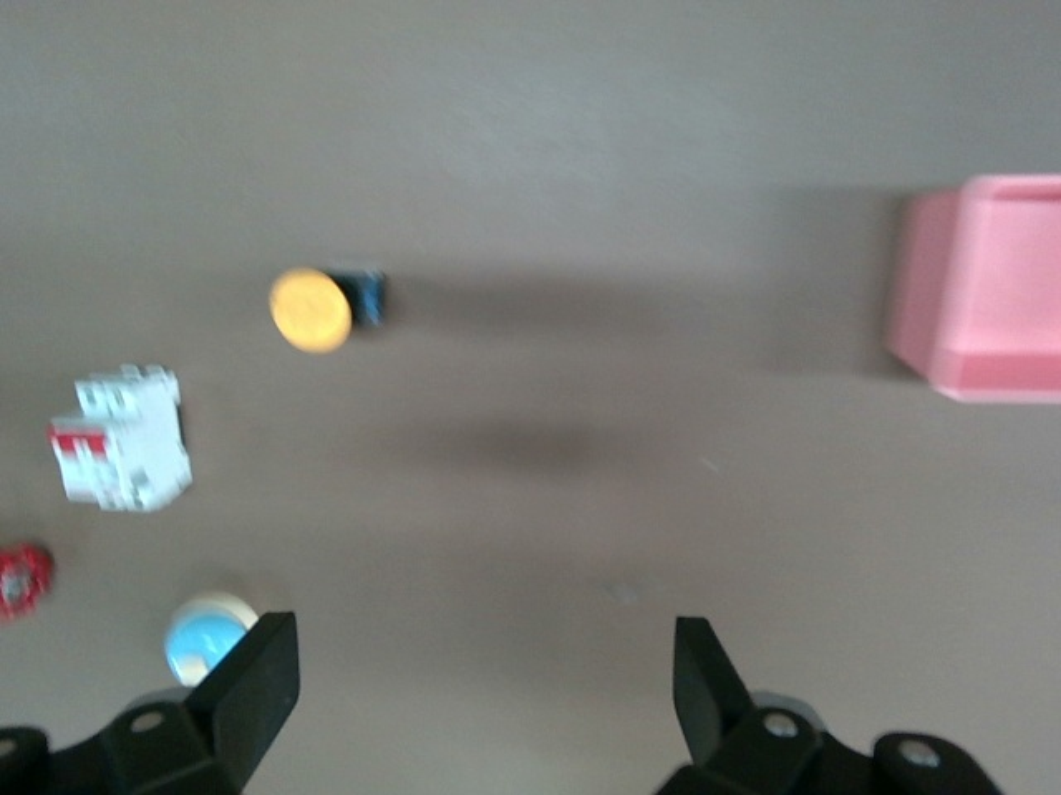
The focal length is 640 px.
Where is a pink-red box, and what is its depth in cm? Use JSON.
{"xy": [987, 290], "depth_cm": 38.0}
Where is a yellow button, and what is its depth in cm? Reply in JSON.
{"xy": [312, 310], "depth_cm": 32.2}
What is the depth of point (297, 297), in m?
0.320
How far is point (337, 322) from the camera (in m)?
0.323
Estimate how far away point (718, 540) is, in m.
0.433
